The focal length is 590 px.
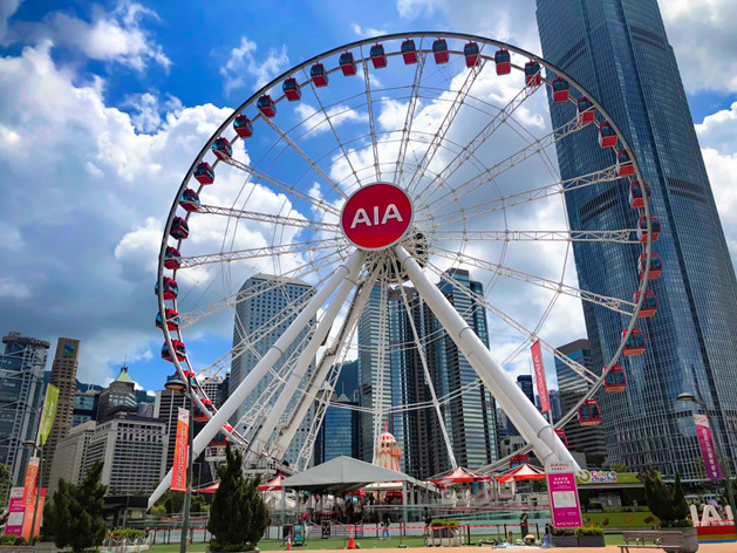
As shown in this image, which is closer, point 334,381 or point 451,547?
point 451,547

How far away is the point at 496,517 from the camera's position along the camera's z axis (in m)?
31.0

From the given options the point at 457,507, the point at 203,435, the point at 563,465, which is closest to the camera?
the point at 563,465

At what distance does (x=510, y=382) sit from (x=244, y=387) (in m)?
13.3

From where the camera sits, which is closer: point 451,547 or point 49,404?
point 451,547

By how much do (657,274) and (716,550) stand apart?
601 inches

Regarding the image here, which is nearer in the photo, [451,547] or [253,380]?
[451,547]

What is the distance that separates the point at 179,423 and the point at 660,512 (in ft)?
58.6

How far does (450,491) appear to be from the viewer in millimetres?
43694

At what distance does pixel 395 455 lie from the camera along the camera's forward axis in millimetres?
53596

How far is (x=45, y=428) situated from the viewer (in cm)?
3064

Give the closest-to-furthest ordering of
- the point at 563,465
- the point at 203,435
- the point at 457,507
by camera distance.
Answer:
1. the point at 563,465
2. the point at 203,435
3. the point at 457,507

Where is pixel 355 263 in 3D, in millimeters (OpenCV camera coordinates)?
(-723, -754, 33124)

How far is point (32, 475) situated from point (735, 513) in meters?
32.1

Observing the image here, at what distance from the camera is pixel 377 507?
109 ft

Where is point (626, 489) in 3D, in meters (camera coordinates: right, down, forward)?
(14.24, 11.75, 32.73)

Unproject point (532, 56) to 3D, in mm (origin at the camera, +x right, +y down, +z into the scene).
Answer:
(8975, -12022, 32416)

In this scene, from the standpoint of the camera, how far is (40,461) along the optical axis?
28093 mm

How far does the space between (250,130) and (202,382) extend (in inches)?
592

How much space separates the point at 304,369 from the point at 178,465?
10.8 meters

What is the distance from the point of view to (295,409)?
34.8 meters

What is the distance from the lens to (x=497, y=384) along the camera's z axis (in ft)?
87.2

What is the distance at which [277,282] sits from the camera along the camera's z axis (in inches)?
1394
